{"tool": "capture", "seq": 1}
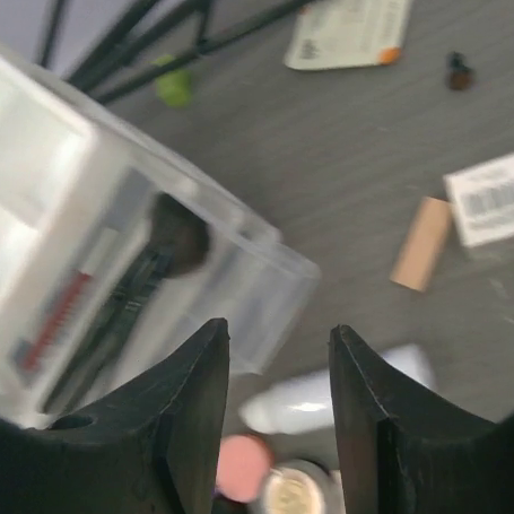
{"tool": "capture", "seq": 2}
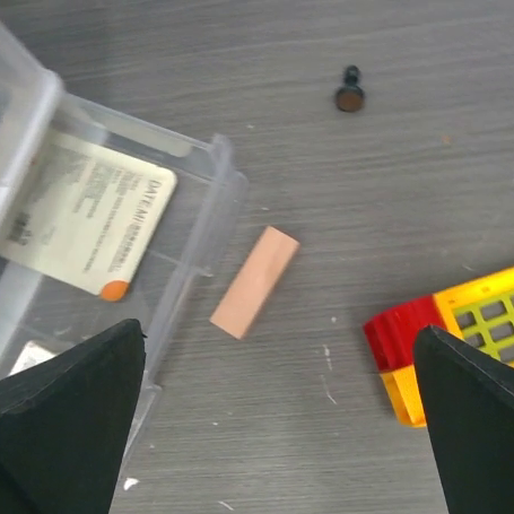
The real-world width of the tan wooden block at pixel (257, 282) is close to 25 mm.
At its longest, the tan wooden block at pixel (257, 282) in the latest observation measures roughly 76 mm.
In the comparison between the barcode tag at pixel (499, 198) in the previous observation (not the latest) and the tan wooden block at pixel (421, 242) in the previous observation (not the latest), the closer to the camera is the barcode tag.
